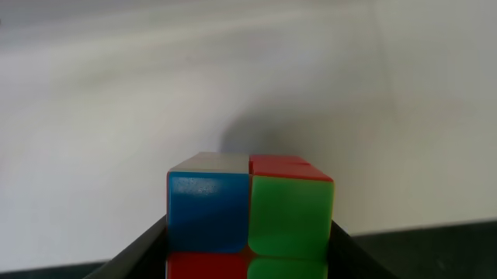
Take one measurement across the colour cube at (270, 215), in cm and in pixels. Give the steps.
Real size: about 5.3 cm
Edges: (168, 215), (331, 215)
Apparent size = 331 - 168 = 163 px
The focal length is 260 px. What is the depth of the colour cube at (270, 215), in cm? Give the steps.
Depth = focal length * real size / apparent size = 260 * 5.3 / 163 = 8.5 cm
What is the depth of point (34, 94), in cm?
17.2
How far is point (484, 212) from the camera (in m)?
0.14
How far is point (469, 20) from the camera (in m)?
0.17
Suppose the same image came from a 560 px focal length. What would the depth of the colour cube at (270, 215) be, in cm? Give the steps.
Depth = focal length * real size / apparent size = 560 * 5.3 / 163 = 18.2 cm
